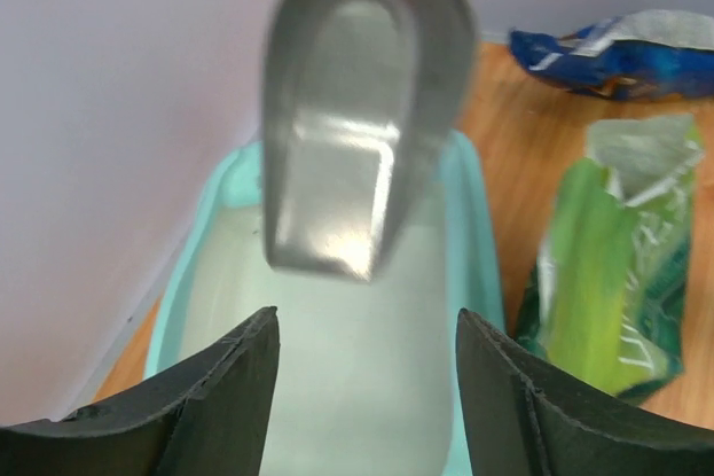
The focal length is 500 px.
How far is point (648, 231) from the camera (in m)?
0.36
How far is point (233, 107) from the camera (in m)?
0.72
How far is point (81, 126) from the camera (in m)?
0.54
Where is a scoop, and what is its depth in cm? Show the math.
Position in the image: (370, 56)
Opposite edges: (261, 128), (448, 132)
Apparent size = √((448 - 261)² + (132 - 128)²) = 187 px
Physical size ≈ 7.5 cm
Distance = focal length × physical size / apparent size = 500 × 7.5 / 187 = 20.1 cm
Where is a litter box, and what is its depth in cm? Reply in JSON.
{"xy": [367, 460], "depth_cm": 50.7}
